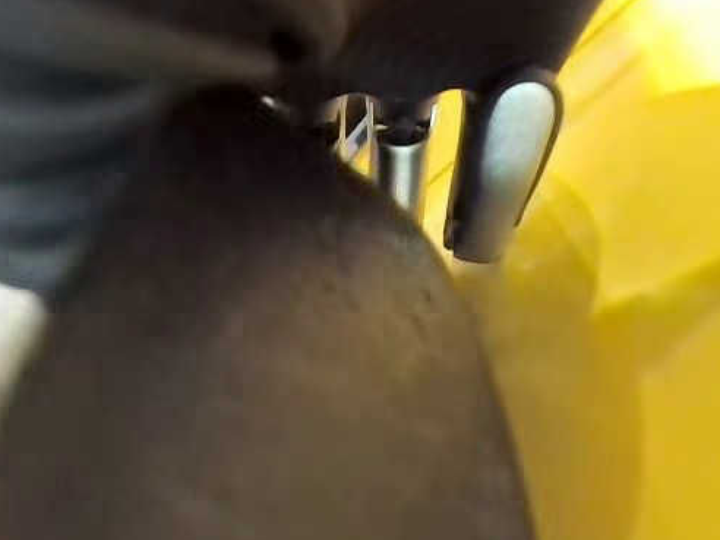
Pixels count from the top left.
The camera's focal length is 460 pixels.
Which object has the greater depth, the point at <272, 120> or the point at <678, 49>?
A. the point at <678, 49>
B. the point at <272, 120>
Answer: A. the point at <678, 49>
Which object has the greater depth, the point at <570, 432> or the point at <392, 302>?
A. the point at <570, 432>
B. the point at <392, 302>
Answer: A. the point at <570, 432>
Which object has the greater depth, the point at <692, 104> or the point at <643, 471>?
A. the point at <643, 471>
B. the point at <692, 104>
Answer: B. the point at <692, 104>
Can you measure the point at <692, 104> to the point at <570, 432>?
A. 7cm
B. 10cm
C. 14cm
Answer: B. 10cm
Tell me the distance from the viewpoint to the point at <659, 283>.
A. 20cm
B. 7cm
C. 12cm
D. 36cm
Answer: C. 12cm
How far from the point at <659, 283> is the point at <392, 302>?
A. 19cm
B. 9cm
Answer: B. 9cm
